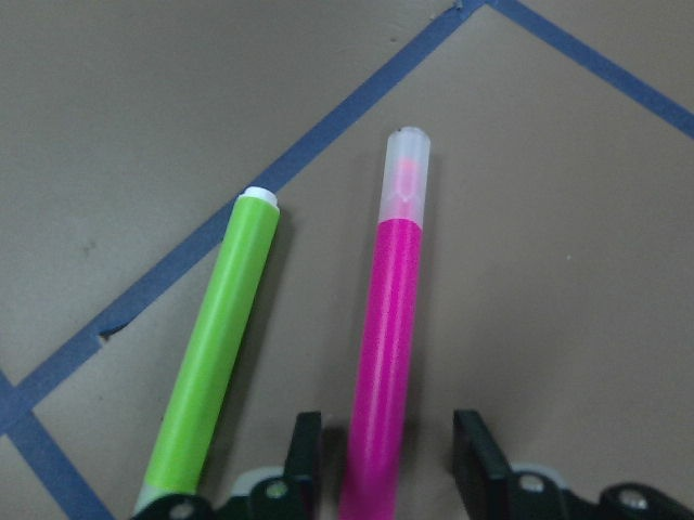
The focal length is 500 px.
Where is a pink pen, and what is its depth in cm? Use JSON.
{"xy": [370, 486], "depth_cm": 14.2}
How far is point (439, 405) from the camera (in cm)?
16.1
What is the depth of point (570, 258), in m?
0.17
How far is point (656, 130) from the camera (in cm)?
19.0
